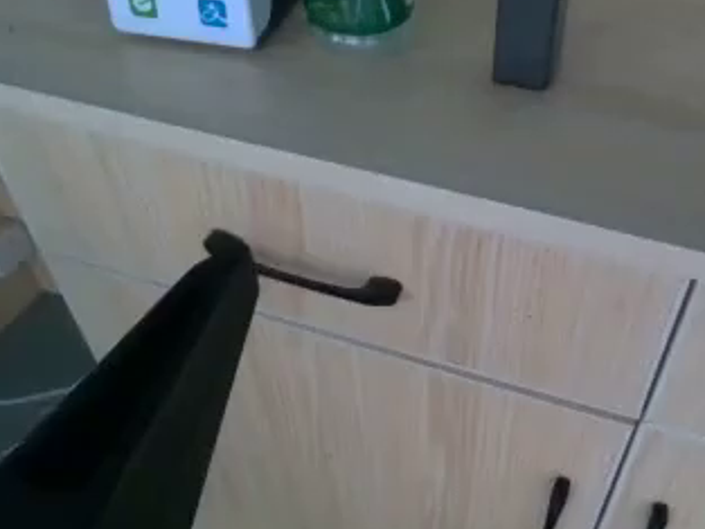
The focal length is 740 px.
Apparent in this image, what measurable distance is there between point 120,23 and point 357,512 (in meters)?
0.472

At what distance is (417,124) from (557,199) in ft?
0.309

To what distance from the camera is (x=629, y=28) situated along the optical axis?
19.22 inches

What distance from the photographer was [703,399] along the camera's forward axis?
15.59 inches

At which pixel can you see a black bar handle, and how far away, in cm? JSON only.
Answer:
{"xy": [305, 282], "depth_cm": 45.2}

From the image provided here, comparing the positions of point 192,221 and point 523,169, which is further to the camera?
point 192,221

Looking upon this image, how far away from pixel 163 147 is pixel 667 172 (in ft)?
0.914

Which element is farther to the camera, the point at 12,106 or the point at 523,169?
the point at 12,106

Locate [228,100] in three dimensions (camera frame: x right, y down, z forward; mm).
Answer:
(-68, -94, 450)

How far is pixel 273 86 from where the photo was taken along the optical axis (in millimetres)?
456

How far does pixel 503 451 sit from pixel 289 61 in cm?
30.2

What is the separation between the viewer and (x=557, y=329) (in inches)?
15.76

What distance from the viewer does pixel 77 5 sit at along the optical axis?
536 mm

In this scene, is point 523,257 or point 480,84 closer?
point 523,257

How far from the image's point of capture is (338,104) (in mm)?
441

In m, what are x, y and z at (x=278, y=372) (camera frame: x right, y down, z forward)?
(-0.052, 0.080, 0.564)

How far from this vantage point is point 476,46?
482mm

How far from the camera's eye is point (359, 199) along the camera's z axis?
0.397m
